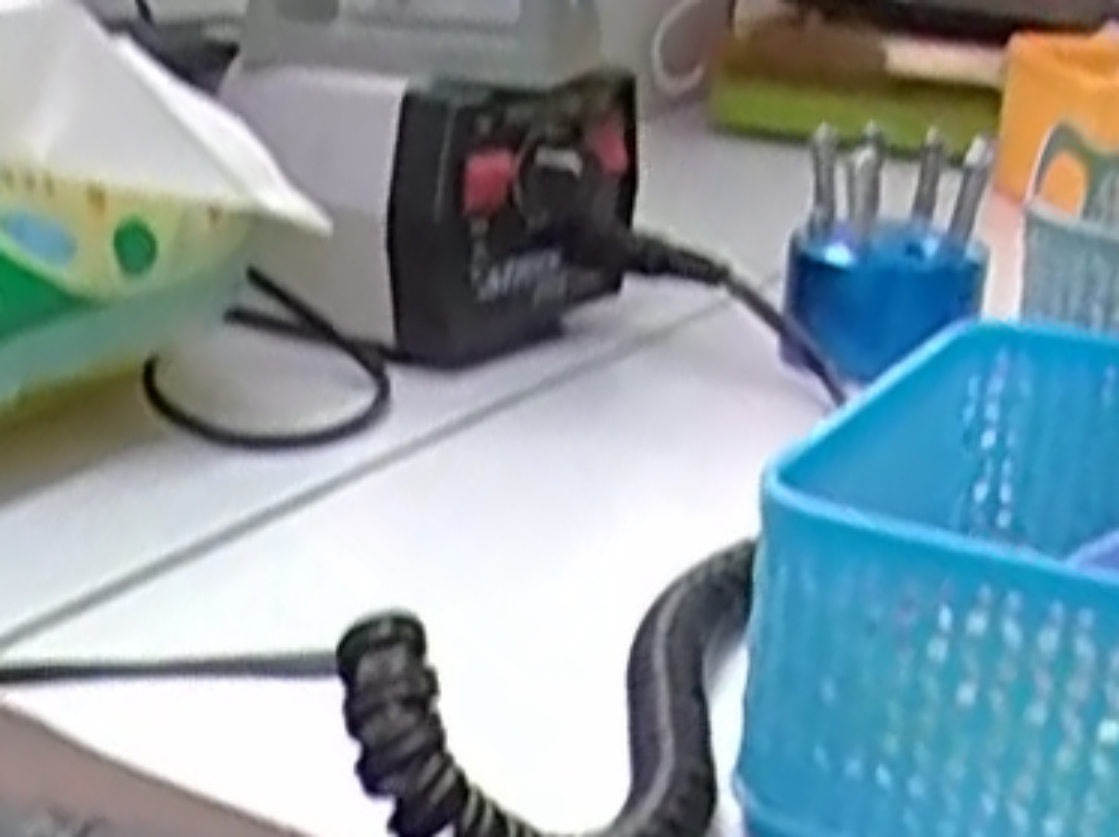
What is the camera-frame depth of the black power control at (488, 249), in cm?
58.8
